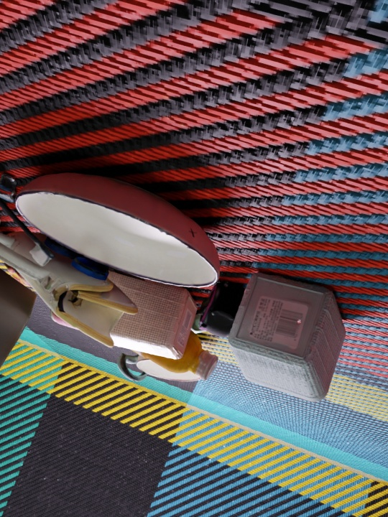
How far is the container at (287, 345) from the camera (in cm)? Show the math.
Edge pixels: (304, 282), (270, 389)
Physical size ≈ 10.9 cm
Apparent size = √((304 − 270)² + (389 − 282)²) = 112 px
Focal length ≈ 660 px
Depth = focal length × physical size ÷ apparent size = 660 × 10.9 ÷ 112 = 64.2 cm
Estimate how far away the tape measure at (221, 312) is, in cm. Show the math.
Edge pixels: (230, 281), (211, 334)
Physical size ≈ 6.0 cm
Apparent size = √((230 − 211)² + (334 − 281)²) = 56 px
Depth = focal length × physical size ÷ apparent size = 660 × 6.0 ÷ 56 = 70.7 cm
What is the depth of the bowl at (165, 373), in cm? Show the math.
Edge pixels: (136, 362), (197, 380)
Physical size ≈ 11.0 cm
Apparent size = √((197 − 136)² + (380 − 362)²) = 64 px
Depth = focal length × physical size ÷ apparent size = 660 × 11.0 ÷ 64 = 113.4 cm
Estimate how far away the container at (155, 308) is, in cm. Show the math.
Edge pixels: (109, 280), (193, 299)
Physical size ≈ 10.9 cm
Apparent size = √((193 − 109)² + (299 − 280)²) = 86 px
Depth = focal length × physical size ÷ apparent size = 660 × 10.9 ÷ 86 = 83.7 cm
